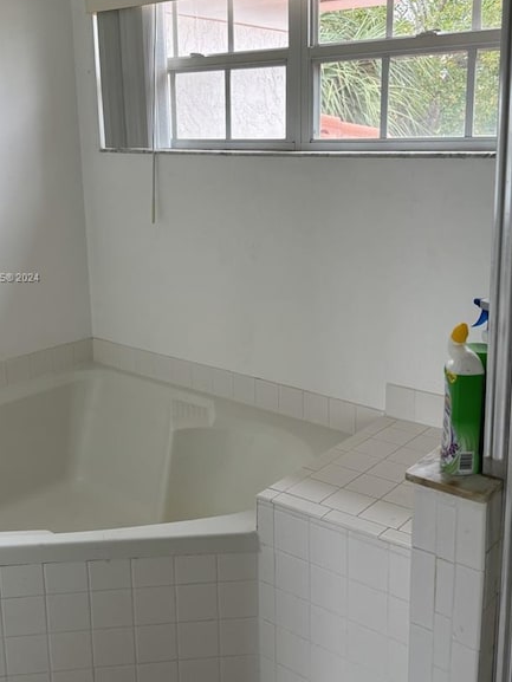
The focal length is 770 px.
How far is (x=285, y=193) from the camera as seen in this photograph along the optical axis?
2385 millimetres

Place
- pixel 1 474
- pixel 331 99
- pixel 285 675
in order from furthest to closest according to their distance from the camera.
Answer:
pixel 1 474, pixel 331 99, pixel 285 675

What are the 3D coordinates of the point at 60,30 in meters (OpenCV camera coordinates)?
(-0.74, -1.17, 2.81)

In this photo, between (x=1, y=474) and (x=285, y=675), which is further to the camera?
(x=1, y=474)

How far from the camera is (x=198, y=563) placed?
1.89 m

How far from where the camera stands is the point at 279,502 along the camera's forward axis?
1.85 m

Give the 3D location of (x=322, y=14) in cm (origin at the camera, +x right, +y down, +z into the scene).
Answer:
(20, -99, 225)

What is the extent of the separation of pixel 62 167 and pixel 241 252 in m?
0.88

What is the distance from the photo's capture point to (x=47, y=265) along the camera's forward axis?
295cm

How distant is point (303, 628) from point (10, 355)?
5.23 feet

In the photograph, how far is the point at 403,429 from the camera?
225 cm

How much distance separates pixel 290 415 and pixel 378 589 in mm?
906

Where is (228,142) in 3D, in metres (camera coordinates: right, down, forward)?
(-0.09, -0.68, 2.58)

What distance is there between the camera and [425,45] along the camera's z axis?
2041mm

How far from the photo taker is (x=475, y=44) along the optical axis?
1.95m

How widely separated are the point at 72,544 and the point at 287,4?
5.51 ft

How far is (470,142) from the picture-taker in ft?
6.67

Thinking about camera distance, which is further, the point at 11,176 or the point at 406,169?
the point at 11,176

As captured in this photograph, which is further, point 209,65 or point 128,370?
point 128,370

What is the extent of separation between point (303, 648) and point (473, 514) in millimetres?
760

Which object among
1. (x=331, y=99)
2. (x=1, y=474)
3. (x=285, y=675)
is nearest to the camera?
(x=285, y=675)

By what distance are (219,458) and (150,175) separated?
103 cm

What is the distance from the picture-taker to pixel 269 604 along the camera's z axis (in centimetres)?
193
